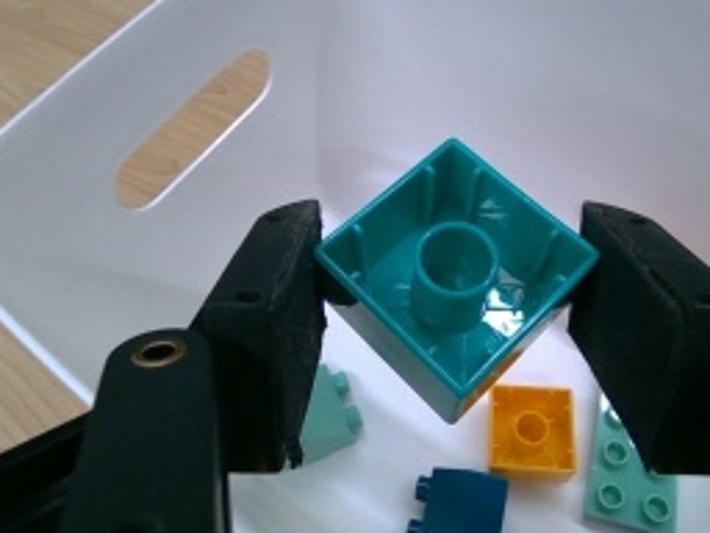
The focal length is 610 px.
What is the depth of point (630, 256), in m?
0.084
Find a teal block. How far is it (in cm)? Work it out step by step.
Location: (331, 431)
Endpoints: (326, 452), (344, 377)
Size in pixels = √((344 - 326)² + (452 - 377)²) = 77 px
Actual size ≈ 3.0 cm
Distance from the camera = focal length · actual size / size in pixels = 610 · 3.0 / 77 = 23.8 cm
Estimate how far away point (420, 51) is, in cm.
25.6
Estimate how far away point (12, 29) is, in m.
0.454
